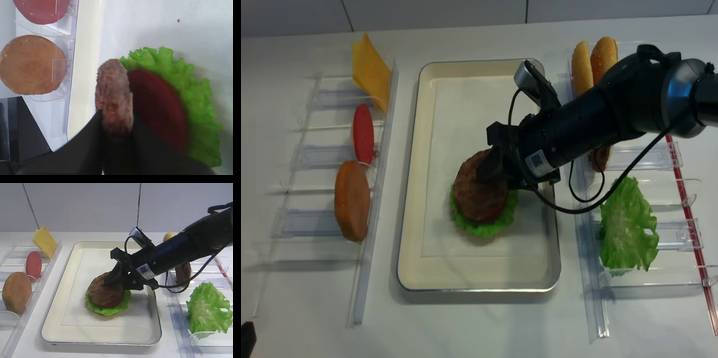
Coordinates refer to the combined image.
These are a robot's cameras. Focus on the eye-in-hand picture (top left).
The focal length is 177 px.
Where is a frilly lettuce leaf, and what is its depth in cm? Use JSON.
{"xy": [189, 102], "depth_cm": 11.4}
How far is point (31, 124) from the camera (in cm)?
59.7
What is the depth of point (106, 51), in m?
0.21
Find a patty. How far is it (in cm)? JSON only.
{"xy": [113, 97], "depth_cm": 8.7}
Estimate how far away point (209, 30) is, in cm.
12.3
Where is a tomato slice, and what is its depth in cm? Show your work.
Location: (158, 107)
Opposite edges: (128, 73), (187, 135)
Apparent size = √((187 − 128)² + (135 − 73)²) = 86 px
Physical size ≈ 6.3 cm
Depth = focal length × physical size / apparent size = 177 × 6.3 / 86 = 13.0 cm
